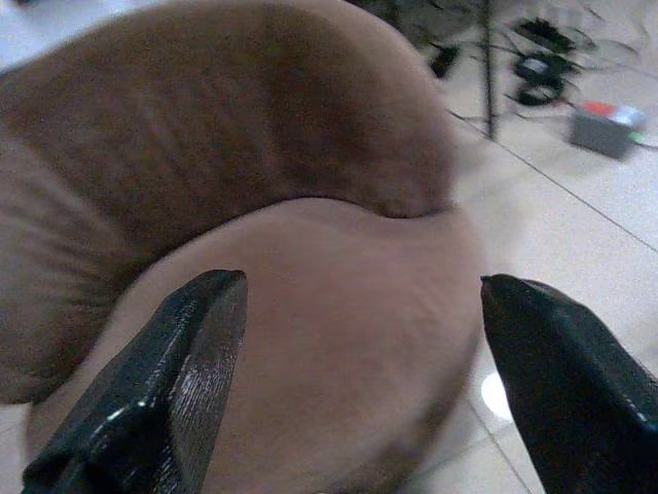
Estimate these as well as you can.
Question: For the surface at (x=359, y=450) and the surface at (x=472, y=237), which is farther from the camera?
Answer: The surface at (x=472, y=237)

Question: For the surface at (x=90, y=352) and the surface at (x=613, y=214), which is farther from the camera?
Answer: The surface at (x=613, y=214)

Question: For the surface at (x=475, y=442) and the surface at (x=36, y=275), which is farther from the camera?
Answer: The surface at (x=475, y=442)

Question: Distance of the surface at (x=613, y=214) relative to the surface at (x=359, y=450)? (Unit: centimetres)
Answer: Approximately 87.3 cm

Question: Please tell me the depth of the surface at (x=81, y=222) as seen from the camera. (Unit: centimetres)
Answer: Approximately 71.0 cm

Question: What is the Euclidean distance between the surface at (x=472, y=237) and the surface at (x=90, y=352)? (Unit: centimetres)
Answer: Approximately 66.2 cm

Question: Length of the straight line joining the surface at (x=36, y=275) and the surface at (x=81, y=222)? (Unit: centimetres)
Answer: Approximately 10.9 cm

